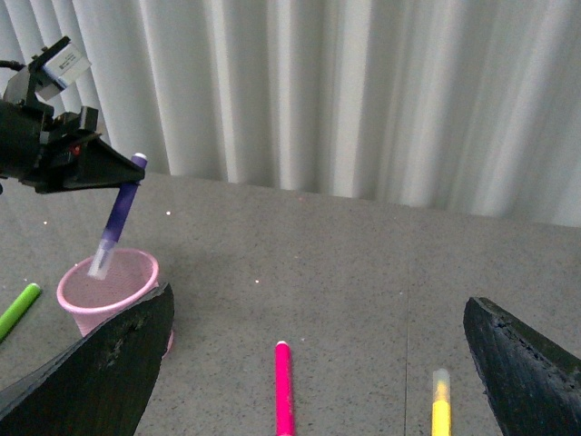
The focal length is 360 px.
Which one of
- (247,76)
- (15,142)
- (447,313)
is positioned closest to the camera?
(15,142)

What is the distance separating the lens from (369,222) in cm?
60.8

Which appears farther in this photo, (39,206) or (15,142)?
(39,206)

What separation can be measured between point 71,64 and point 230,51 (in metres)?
0.36

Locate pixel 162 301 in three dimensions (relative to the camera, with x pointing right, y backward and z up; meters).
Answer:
(-0.033, -0.092, -0.020)

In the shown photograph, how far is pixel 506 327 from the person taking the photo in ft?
0.27

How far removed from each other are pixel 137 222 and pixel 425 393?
0.50 m

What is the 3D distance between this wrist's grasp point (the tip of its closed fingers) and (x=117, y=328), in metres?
0.05

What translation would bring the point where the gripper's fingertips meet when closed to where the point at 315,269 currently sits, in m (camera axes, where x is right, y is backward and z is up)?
(0.026, -0.399, -0.042)

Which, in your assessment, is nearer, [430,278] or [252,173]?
[430,278]

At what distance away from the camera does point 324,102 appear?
64.6 centimetres

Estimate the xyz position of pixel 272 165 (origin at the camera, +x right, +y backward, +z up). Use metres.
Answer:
(-0.037, -0.746, 0.117)

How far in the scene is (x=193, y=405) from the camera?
332 mm

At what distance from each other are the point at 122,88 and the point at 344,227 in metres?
0.51

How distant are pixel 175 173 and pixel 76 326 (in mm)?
423

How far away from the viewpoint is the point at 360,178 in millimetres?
669

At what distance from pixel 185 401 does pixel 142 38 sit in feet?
2.06

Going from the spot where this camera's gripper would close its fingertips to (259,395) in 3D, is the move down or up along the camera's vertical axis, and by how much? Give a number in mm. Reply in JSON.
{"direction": "down", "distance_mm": 141}

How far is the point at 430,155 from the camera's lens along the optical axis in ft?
2.01

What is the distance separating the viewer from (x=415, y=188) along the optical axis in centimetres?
64.9

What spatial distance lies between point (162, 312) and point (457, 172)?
647 millimetres

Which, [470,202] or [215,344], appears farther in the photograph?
[470,202]

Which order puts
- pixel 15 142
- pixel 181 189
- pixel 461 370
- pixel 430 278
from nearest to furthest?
pixel 15 142 < pixel 461 370 < pixel 430 278 < pixel 181 189

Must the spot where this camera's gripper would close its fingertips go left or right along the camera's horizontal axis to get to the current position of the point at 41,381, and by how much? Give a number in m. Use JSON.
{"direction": "left", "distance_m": 0.053}

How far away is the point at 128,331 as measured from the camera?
0.255ft

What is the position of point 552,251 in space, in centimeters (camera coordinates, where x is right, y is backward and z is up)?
(39.3, -53.8, -4.3)

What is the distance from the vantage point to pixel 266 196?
2.265 ft
